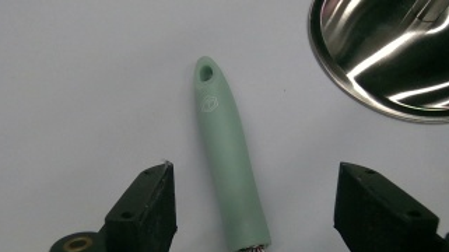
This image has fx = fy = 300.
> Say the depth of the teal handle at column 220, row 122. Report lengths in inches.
about 6.7 in
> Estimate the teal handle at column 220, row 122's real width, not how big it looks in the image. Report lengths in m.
about 0.021 m
